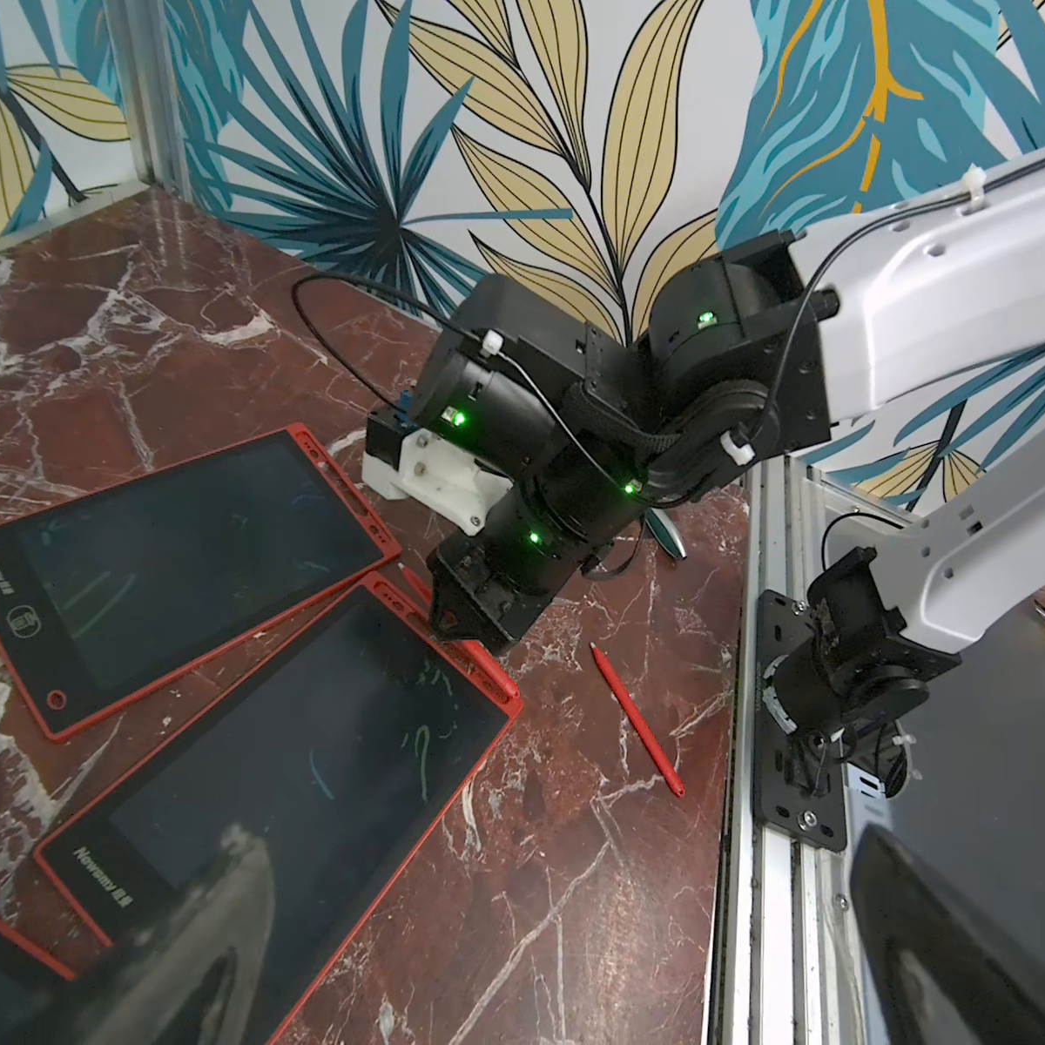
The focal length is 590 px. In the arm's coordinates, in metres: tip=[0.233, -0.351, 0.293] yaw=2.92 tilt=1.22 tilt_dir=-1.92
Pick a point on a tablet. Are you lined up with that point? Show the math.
Tablet: pixel (135, 578)
Where the gripper would land if it went straight down: (381, 1006)
Offset right in the image ≈ -0.193 m
Offset up in the image ≈ 0.197 m
Image right, in the arm's axes = (cos(yaw), sin(yaw)) = (cos(2.92), sin(2.92)) = (-0.976, 0.220)
Image up, in the arm's axes = (-sin(yaw), cos(yaw)) = (-0.220, -0.976)
Move = offset right × image right + offset up × image up = -0.193 × (-0.976, 0.220) + 0.197 × (-0.220, -0.976) = (0.145, -0.235) m
Goal = tip + move = (0.233, -0.351) + (0.145, -0.235) = (0.378, -0.586) m
Length of the move = √(0.145² + (-0.235)²) = 0.276 m
Lined up (within 0.02 m)? 0.276 ≥ 0.02, so no
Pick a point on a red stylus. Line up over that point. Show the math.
Red stylus: pixel (663, 764)
Where the gripper would land if it went straight down: (381, 1006)
Offset right in the image ≈ 0.170 m
Offset up in the image ≈ 0.131 m
Image right, in the arm's axes = (cos(yaw), sin(yaw)) = (cos(2.92), sin(2.92)) = (-0.976, 0.220)
Image up, in the arm's axes = (-sin(yaw), cos(yaw)) = (-0.220, -0.976)
Move = offset right × image right + offset up × image up = 0.170 × (-0.976, 0.220) + 0.131 × (-0.220, -0.976) = (-0.195, -0.090) m
Goal = tip + move = (0.233, -0.351) + (-0.195, -0.090) = (0.038, -0.441) m
Length of the move = √((-0.195)² + (-0.090)²) = 0.215 m
Lined up before moving (within 0.02 m)? 0.215 ≥ 0.02, so no
